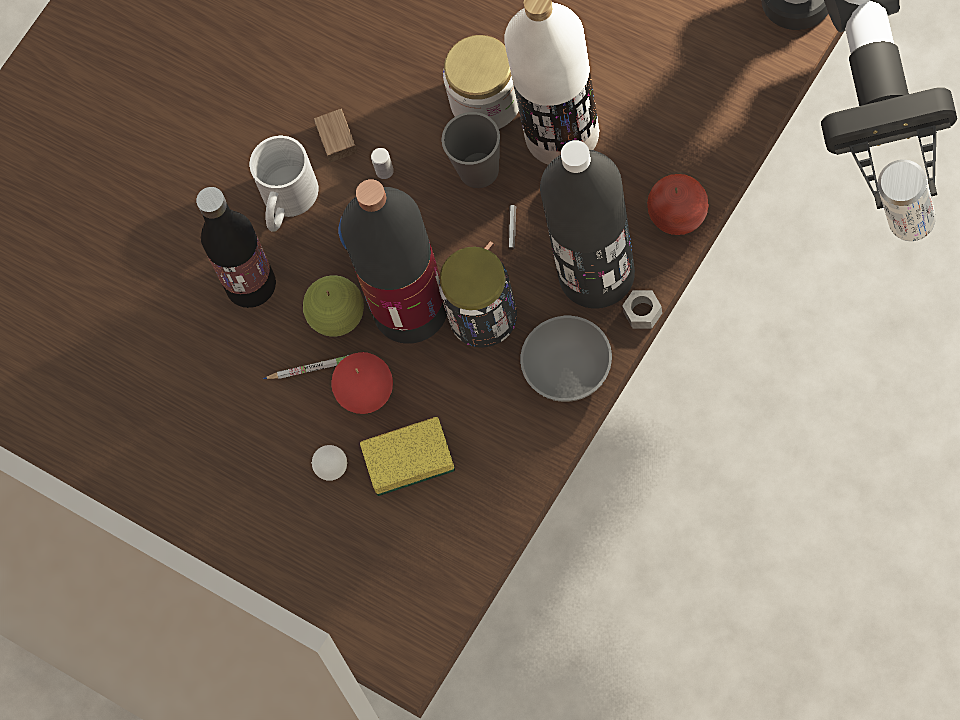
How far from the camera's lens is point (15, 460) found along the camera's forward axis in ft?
8.428

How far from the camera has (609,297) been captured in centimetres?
305.1

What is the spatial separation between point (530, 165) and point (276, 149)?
0.976ft

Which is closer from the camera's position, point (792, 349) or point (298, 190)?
point (298, 190)

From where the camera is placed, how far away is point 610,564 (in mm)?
3916

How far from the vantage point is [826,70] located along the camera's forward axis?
164.39 inches

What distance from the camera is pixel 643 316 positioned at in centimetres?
304.1

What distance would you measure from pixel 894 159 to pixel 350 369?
1380 millimetres

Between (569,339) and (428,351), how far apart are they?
16.3 cm

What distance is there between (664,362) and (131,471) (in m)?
1.180

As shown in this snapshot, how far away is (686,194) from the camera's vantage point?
3.045 metres

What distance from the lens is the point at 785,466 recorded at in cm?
394.1

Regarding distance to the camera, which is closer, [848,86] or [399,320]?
[399,320]

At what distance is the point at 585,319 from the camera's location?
3.033 metres

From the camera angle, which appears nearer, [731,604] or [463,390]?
[463,390]

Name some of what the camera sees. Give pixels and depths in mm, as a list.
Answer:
- cup [473,148]: 3151 mm

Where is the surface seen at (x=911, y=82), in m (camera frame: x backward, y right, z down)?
(-4.151, 0.666, -0.429)

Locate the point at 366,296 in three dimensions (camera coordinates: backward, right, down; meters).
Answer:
(-3.003, -0.127, -0.071)
